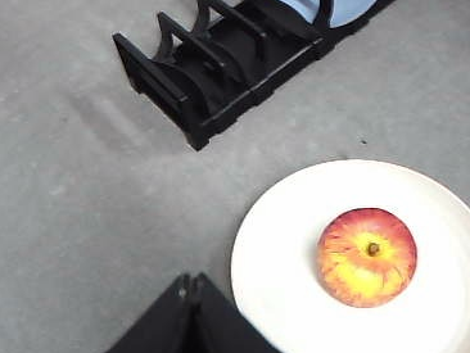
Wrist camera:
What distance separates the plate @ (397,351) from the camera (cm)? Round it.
around 44 cm
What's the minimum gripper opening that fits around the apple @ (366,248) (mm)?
around 72 mm
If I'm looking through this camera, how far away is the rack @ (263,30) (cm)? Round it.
around 62 cm
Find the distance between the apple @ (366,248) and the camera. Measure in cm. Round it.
around 44 cm
